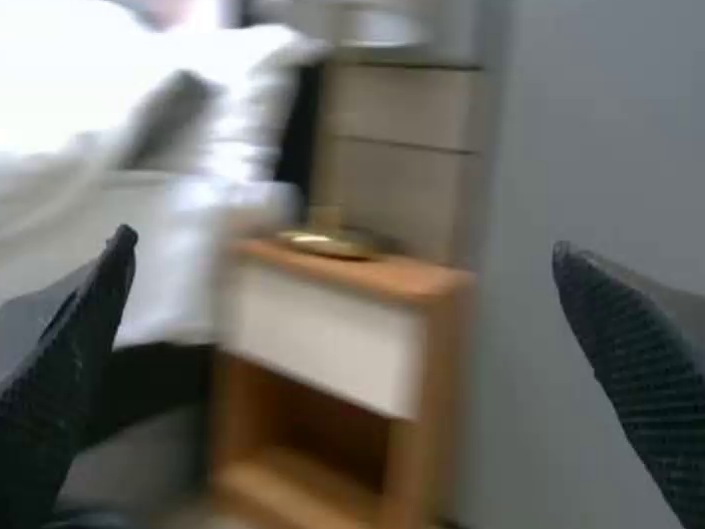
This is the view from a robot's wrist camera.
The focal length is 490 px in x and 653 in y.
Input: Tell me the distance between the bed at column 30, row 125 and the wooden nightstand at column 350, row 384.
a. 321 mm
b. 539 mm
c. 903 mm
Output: b
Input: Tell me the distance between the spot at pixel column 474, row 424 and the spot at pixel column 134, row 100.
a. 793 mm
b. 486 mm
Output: a
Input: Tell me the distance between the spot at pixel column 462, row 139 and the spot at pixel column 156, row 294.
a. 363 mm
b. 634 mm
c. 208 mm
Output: b
